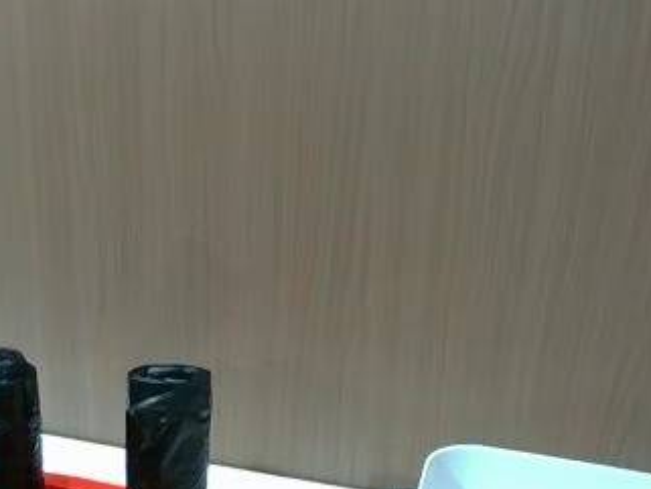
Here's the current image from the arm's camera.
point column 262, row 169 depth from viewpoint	58.1 cm
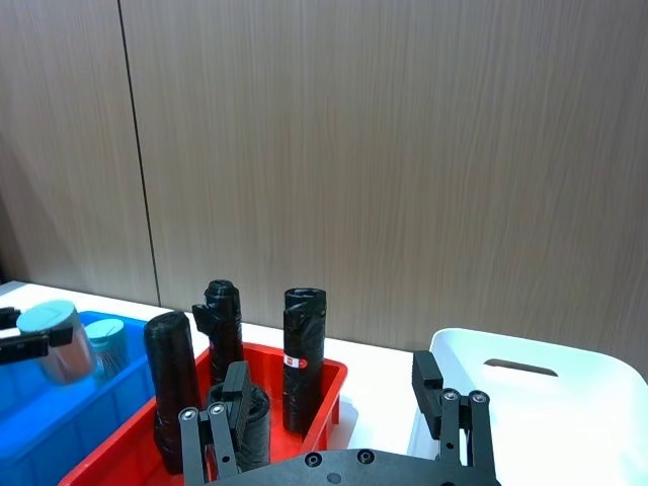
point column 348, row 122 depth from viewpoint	55.1 cm
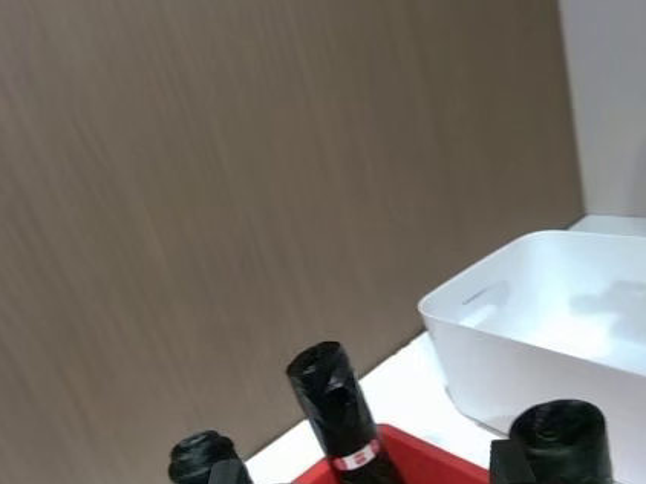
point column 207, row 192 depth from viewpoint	55.6 cm
